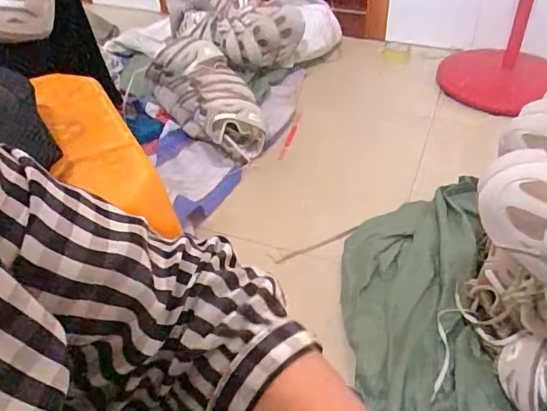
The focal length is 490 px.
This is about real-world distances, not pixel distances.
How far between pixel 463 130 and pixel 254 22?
0.843 meters

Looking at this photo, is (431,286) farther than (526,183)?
Yes

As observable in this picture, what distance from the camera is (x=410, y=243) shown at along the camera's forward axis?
3.385 feet

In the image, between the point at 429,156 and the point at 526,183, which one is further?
the point at 429,156

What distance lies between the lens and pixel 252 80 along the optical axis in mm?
1772

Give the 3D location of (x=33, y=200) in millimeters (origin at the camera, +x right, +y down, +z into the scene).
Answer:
(-109, -2, 226)

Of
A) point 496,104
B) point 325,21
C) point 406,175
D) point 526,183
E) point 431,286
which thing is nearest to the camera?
point 526,183

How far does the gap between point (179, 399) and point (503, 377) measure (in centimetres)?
62.2

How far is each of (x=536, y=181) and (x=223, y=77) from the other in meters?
1.093

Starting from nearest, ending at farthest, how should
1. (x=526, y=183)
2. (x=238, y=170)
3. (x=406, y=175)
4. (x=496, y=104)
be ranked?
(x=526, y=183), (x=238, y=170), (x=406, y=175), (x=496, y=104)

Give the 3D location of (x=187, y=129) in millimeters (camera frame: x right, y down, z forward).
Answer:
(-258, -229, 1486)

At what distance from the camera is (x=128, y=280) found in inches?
9.89

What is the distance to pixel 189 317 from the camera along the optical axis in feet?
0.916

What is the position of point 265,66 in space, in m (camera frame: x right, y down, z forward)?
(-0.031, -0.528, 1.849)

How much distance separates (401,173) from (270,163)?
42.5 cm

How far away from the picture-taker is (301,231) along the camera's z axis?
1.403 m

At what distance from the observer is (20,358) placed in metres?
0.199

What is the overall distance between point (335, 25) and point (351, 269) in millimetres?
1579

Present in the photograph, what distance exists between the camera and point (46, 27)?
936 mm

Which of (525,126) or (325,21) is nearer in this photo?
(525,126)

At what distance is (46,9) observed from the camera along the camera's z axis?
3.051ft

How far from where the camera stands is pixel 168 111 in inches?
65.46

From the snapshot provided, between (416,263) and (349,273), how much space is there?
0.136 meters
